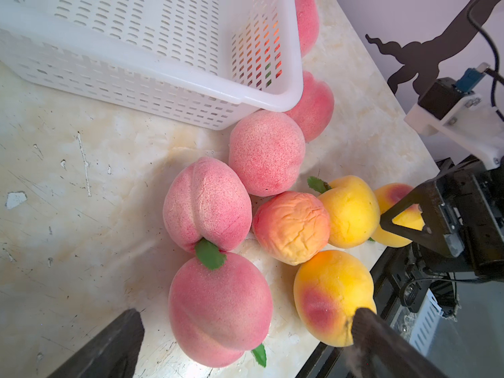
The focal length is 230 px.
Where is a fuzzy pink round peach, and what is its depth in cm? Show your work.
Position in the image: (267, 141)
Edges: (229, 152), (304, 155)
Size in pixels = √((304 − 229)² + (155 − 152)²) = 75 px
Physical size ≈ 7.2 cm
Depth = focal length × physical size / size in pixels = 230 × 7.2 / 75 = 22.1 cm
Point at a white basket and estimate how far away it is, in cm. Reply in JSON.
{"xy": [236, 63], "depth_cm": 27.9}
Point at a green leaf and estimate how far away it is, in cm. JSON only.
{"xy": [209, 255], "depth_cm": 15.6}
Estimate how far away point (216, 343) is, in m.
0.147
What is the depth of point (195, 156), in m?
0.251
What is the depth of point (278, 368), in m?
0.224
